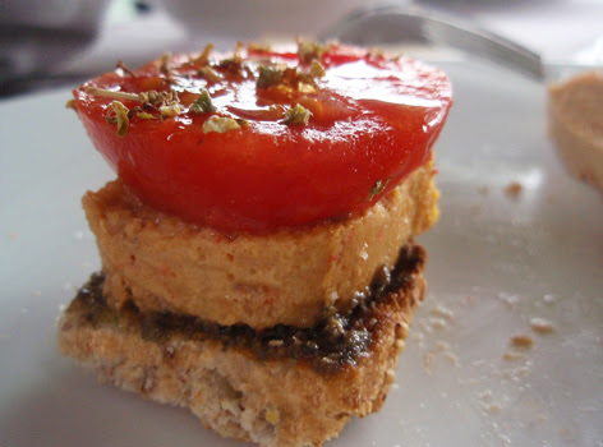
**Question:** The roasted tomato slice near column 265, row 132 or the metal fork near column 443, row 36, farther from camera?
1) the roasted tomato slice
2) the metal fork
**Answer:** 2)

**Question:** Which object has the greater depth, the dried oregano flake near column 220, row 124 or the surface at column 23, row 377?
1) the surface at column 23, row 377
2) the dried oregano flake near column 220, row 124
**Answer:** 1)

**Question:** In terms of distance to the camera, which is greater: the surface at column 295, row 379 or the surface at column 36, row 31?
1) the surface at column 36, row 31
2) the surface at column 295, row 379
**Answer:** 1)

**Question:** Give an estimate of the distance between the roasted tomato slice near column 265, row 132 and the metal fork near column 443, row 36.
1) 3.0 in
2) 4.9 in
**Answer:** 2)

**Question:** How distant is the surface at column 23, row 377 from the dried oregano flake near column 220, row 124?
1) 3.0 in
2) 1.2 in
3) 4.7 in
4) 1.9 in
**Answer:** 4)

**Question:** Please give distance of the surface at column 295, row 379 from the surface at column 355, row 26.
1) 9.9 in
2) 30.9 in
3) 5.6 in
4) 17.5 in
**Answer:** 3)

